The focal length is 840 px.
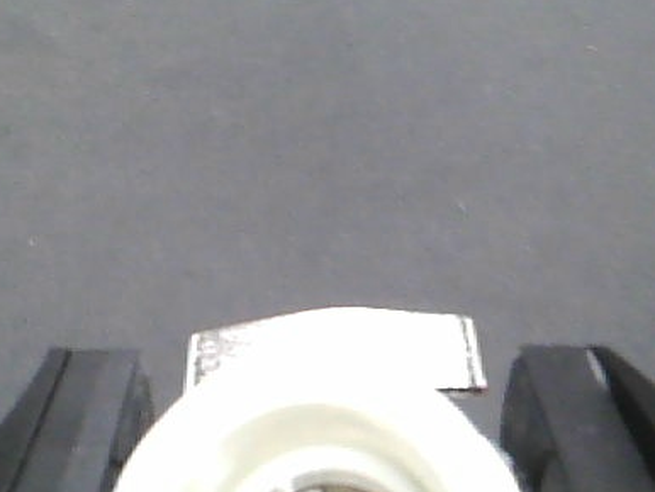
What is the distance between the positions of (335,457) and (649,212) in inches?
17.01

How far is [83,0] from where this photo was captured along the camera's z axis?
2.146 ft

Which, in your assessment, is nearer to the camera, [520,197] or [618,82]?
[520,197]

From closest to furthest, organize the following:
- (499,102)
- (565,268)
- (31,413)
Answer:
(31,413)
(565,268)
(499,102)

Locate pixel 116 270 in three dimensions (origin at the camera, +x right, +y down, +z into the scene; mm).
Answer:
(-118, 13, 470)

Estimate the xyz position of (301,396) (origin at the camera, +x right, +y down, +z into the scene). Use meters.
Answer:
(-0.003, 0.018, 0.102)

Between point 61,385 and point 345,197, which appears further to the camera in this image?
point 345,197

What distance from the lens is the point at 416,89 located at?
56.8 centimetres

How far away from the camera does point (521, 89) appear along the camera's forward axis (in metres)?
0.568

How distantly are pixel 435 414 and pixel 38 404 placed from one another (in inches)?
1.79

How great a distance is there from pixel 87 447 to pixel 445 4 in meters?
0.613

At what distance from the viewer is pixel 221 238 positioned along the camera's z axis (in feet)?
1.619

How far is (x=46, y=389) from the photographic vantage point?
101 mm

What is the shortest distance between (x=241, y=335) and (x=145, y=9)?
1.276ft

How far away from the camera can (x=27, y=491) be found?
0.086 m

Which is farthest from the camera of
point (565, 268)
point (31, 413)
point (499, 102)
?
point (499, 102)

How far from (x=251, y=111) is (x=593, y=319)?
0.824ft

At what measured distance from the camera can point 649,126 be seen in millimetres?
547

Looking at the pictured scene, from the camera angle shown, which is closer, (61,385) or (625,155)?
(61,385)

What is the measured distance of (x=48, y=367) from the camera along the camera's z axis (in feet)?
0.344

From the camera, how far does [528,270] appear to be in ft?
1.576

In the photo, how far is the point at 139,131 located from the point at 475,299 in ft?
0.787

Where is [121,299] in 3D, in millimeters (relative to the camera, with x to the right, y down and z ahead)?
(-111, 29, 457)
